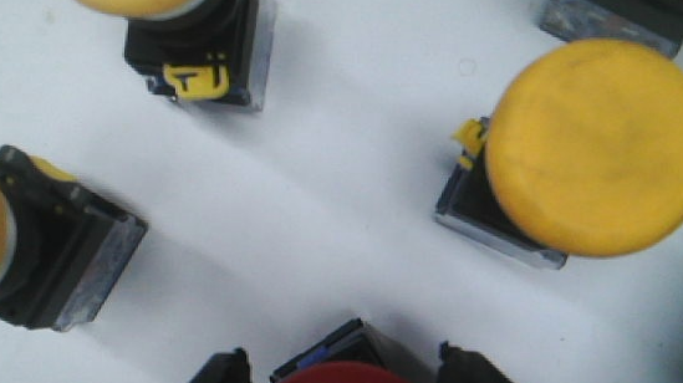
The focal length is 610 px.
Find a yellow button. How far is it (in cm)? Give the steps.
Position in the image: (599, 151)
Edge pixels: (599, 40), (599, 255)
Apparent size = 255 − 40 = 215 px
Physical size ≈ 3.7 cm
Depth = focal length × physical size ÷ apparent size = 610 × 3.7 ÷ 215 = 10.5 cm
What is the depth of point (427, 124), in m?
0.182
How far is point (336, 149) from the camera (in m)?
0.182
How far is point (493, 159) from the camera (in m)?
0.109
